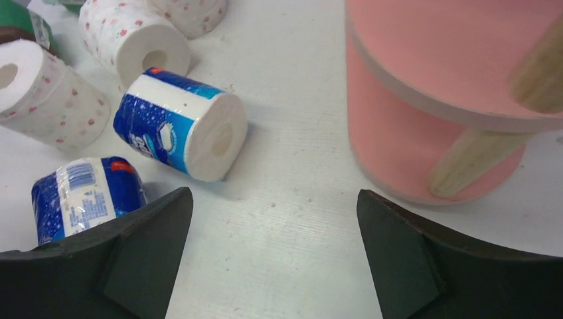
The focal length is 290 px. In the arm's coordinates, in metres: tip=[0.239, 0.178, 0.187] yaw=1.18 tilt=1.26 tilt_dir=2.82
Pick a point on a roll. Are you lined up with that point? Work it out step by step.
Roll: pixel (180, 119)
Spot straight below the gripper: (310, 237)
Error right in the picture ≈ -0.113 m
Error up in the picture ≈ 0.103 m
Picture right, in the arm's axes = (cos(yaw), sin(yaw)) = (cos(1.18), sin(1.18)) = (0.381, 0.925)
Picture up, in the arm's axes = (-sin(yaw), cos(yaw)) = (-0.925, 0.381)
Move = error right × picture right + error up × picture up = -0.113 × (0.381, 0.925) + 0.103 × (-0.925, 0.381) = (-0.138, -0.065) m
New position = tip + move = (0.239, 0.178) + (-0.138, -0.065) = (0.101, 0.113) m
Distance to move = √((-0.138)² + (-0.065)²) = 0.153 m
Lined up (within 0.02 m)? 0.153 ≥ 0.02, so no
